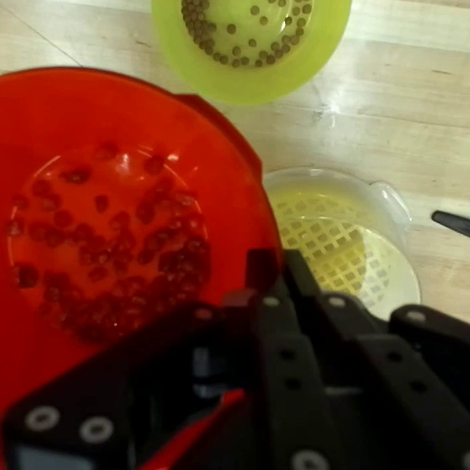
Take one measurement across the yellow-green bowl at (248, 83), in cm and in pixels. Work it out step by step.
True span ≈ 10.9 cm
Edge pixels: (162, 50), (334, 50)
Span in the image = 334 − 162 = 172 px
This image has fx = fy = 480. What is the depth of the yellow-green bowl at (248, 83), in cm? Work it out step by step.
Depth = focal length × true span / span in the image = 480 × 10.9 / 172 = 30.4 cm
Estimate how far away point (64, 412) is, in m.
0.087
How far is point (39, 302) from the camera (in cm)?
20.9
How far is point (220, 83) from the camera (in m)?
0.331
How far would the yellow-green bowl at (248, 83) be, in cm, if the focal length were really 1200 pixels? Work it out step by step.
Depth = focal length × true span / span in the image = 1200 × 10.9 / 172 = 76.0 cm
